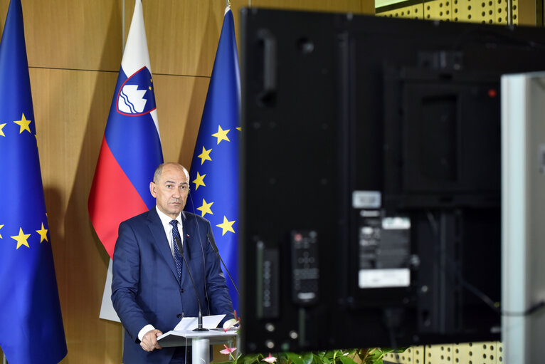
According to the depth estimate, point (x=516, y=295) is two hundred fifty-nine centimetres from the camera.
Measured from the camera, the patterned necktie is four hundred sixty-six centimetres away.
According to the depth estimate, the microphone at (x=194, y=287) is three hundred ninety-eight centimetres from the camera.
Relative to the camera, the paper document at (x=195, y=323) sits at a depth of four hundred eleven centimetres.
